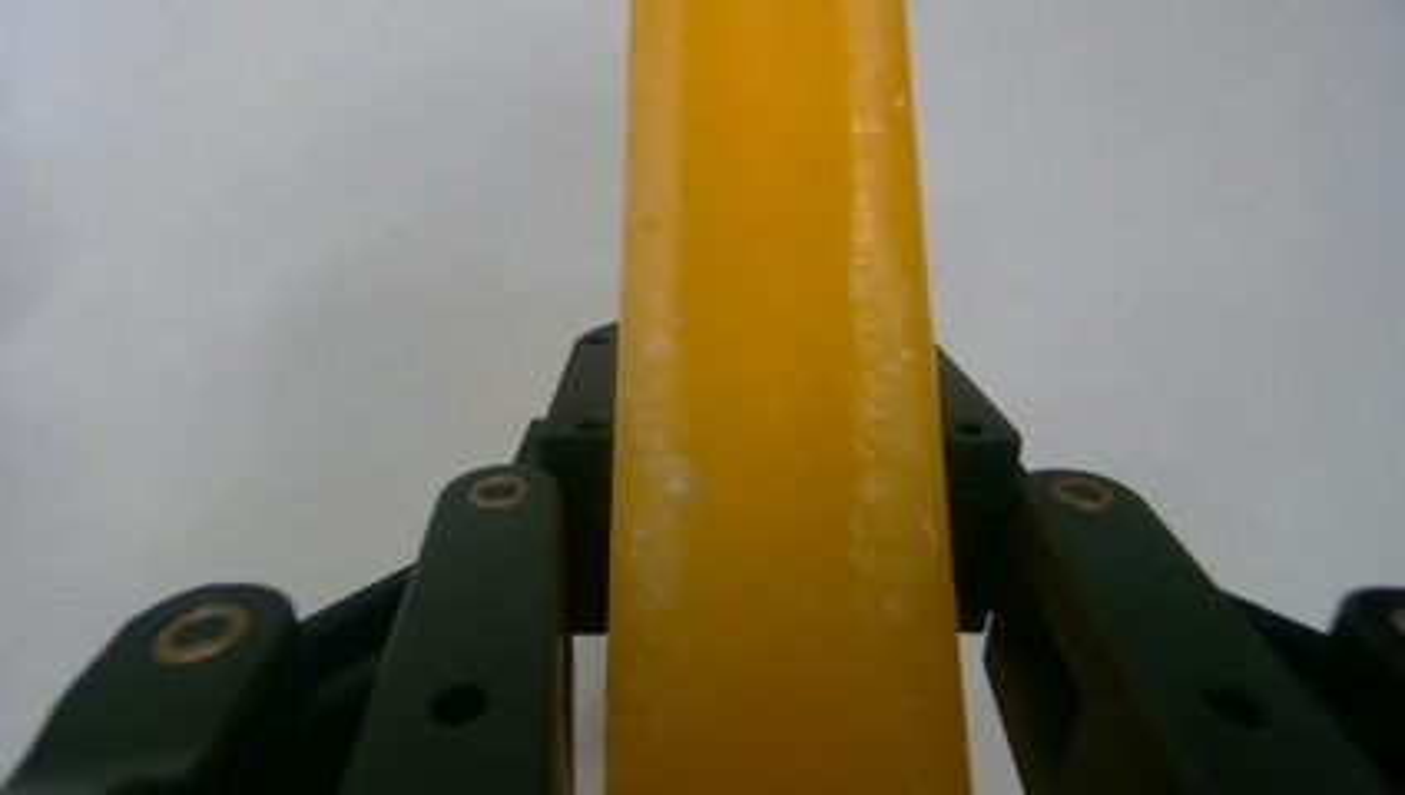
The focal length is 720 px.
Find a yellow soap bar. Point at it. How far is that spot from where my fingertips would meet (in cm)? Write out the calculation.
Where the fingertips would meet: pixel (734, 366), depth ≈ 10.8 cm
Yellow soap bar: pixel (786, 674), depth ≈ 6.7 cm
Ahead = object depth - fingertip depth = 6.7 - 10.8 = -4.1 cm
Right of the fingertips ≈ 0.3 cm
Down from the fingertips ≈ 3.1 cm
Straight-line distance = sqrt(ahead^2 + right^2 + down^2) = sqrt((-4.1)^2 + 0.3^2 + 3.1^2) = 5.1 cm
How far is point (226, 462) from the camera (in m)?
0.16
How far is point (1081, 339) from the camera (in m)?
0.18
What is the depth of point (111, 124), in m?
0.18
